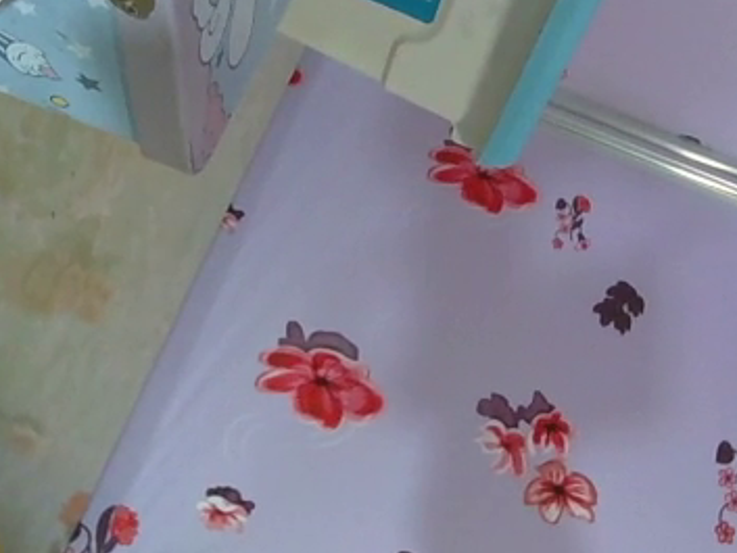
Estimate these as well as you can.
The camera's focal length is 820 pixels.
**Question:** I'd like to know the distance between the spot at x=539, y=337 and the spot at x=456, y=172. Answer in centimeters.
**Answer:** ~19.2 centimetres

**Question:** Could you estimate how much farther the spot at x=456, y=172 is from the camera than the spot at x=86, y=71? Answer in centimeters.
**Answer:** ~65.5 centimetres

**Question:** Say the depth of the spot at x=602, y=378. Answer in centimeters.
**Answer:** ~80.1 centimetres

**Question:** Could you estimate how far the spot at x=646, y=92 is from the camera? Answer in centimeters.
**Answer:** ~82.1 centimetres

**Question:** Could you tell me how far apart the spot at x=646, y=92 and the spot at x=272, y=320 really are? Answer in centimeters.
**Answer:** ~43.8 centimetres

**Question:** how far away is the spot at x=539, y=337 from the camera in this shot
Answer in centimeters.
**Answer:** ~80.8 centimetres

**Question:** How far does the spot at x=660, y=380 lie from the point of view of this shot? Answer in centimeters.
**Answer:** ~80.9 centimetres

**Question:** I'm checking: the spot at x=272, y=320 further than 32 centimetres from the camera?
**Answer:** Yes

